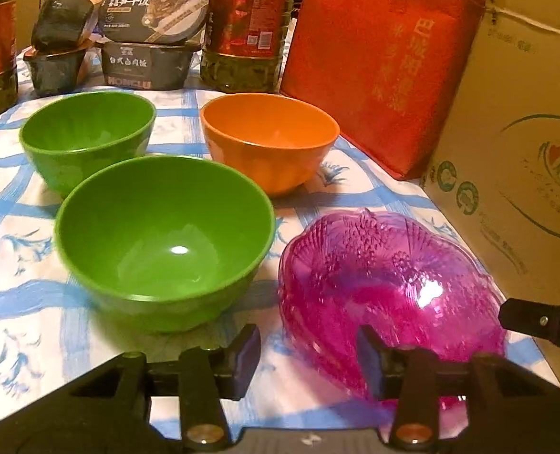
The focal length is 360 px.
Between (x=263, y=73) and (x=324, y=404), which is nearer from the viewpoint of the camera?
(x=324, y=404)

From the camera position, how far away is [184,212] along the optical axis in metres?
0.286

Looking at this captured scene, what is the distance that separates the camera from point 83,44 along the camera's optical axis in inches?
20.42

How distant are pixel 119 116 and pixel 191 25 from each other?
0.833ft

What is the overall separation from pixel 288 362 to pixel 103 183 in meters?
0.191

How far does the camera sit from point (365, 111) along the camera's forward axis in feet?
1.616

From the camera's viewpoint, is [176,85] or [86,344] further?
[176,85]

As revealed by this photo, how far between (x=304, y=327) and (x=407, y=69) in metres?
0.363

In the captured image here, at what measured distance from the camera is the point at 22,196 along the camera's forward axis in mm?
318

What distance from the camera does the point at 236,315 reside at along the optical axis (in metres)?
0.263

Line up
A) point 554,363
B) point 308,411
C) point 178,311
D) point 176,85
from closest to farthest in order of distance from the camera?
point 178,311, point 308,411, point 554,363, point 176,85

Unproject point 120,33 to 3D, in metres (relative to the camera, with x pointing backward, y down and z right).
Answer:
(-0.515, -0.343, -0.286)

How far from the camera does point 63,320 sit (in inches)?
8.68

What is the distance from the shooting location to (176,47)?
52.7cm

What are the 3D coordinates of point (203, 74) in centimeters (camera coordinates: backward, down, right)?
(-63.2, -29.5, -15.0)

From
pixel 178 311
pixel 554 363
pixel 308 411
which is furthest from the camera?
pixel 554 363

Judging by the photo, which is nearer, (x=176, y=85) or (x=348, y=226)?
(x=348, y=226)

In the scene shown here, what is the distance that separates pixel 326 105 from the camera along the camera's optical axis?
1.837 ft

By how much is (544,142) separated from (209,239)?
1.058 feet

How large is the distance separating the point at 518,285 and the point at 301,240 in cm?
24.0

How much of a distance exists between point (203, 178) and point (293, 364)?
0.159 m

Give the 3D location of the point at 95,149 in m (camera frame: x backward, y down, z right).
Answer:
(-0.271, -0.067, -0.159)

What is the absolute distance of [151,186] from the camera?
275mm
